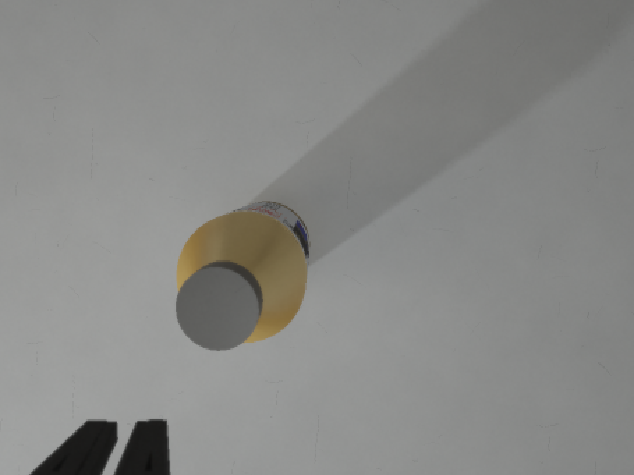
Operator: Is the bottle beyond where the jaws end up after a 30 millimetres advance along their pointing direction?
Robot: Yes
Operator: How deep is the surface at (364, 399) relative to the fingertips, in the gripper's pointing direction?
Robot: Approx. 217 millimetres
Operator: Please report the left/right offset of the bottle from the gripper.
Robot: 19 millimetres to the right
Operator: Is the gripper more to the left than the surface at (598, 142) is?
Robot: Yes
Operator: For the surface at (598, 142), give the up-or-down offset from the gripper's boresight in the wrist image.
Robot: 64 millimetres up
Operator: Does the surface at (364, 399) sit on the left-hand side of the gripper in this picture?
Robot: No
